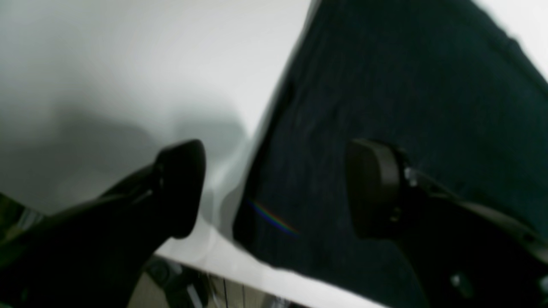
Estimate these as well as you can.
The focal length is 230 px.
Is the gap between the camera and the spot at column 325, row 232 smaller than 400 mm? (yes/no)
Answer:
Yes
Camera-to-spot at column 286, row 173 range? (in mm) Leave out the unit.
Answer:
181
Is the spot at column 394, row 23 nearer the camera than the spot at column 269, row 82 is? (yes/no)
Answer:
No
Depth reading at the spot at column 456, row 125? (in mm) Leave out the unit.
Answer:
224
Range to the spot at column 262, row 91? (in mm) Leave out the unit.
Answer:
184
